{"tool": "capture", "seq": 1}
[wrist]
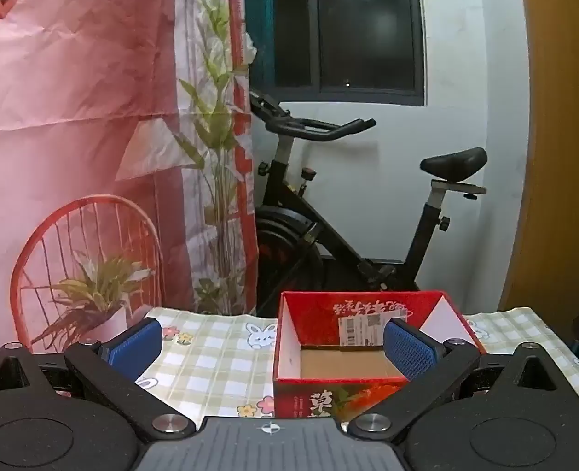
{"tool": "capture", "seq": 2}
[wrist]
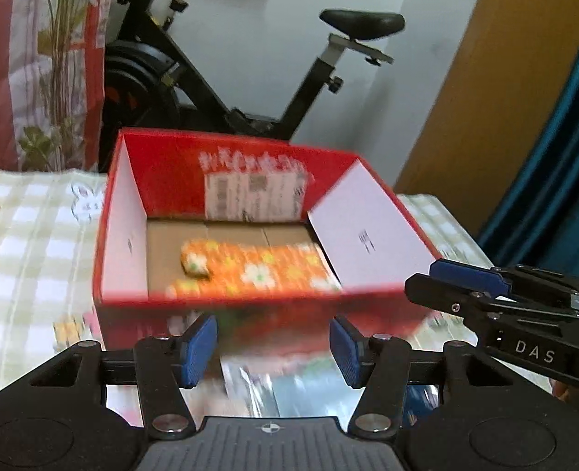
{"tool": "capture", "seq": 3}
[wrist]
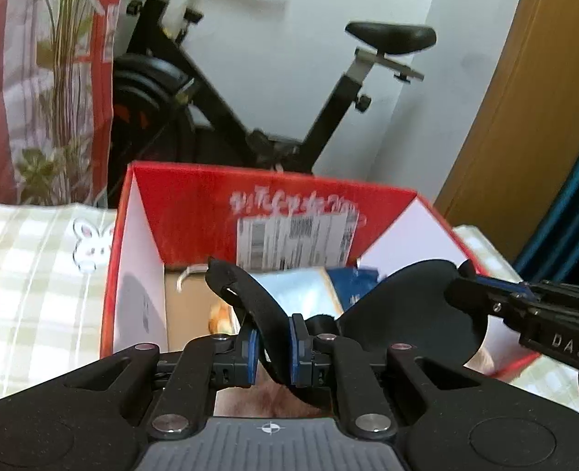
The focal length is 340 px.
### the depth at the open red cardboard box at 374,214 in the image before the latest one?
About 15.9 inches

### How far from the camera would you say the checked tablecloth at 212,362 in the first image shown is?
About 23.8 inches

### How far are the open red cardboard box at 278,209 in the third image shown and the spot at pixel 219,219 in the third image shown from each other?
About 2.3 inches

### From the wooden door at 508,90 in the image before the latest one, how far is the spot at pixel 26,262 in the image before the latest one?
About 37.9 inches

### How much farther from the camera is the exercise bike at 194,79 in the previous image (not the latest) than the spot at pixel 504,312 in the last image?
30.9 inches

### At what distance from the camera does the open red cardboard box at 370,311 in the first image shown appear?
About 24.0 inches

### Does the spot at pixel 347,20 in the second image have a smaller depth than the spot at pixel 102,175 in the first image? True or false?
False

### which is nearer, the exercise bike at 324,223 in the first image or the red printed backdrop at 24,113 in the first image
The red printed backdrop

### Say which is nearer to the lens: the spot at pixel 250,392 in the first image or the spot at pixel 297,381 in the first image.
The spot at pixel 297,381 in the first image

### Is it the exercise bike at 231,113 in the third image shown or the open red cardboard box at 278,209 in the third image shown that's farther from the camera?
The exercise bike

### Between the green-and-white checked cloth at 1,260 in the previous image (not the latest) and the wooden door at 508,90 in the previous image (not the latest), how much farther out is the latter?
About 13.6 inches

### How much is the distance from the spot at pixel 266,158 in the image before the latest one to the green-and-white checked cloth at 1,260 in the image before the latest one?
About 13.7 inches

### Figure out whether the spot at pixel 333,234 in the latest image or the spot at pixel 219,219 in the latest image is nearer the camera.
The spot at pixel 219,219 in the latest image

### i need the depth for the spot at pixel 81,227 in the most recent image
About 14.4 inches

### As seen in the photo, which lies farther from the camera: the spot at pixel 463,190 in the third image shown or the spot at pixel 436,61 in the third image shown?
The spot at pixel 436,61 in the third image shown

